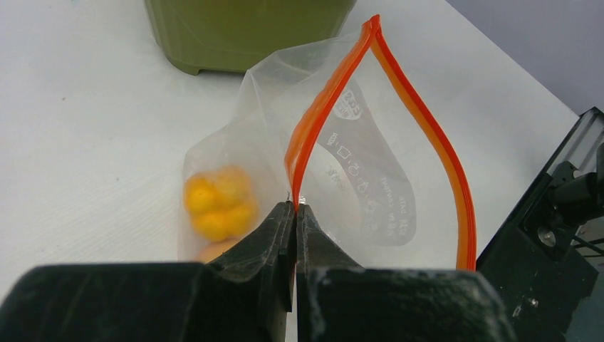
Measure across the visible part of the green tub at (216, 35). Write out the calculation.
True size ≈ 22.0 cm
Edges: (155, 37), (331, 37)
Apparent size = 331 − 155 = 176 px
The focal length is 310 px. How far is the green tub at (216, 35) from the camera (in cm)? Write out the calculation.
Depth = focal length × true size / apparent size = 310 × 22.0 / 176 = 38.8 cm
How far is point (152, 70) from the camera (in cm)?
41.1
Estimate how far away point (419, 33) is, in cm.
60.3
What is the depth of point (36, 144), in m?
0.331
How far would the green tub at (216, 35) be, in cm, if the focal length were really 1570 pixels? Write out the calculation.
Depth = focal length × true size / apparent size = 1570 × 22.0 / 176 = 196.2 cm
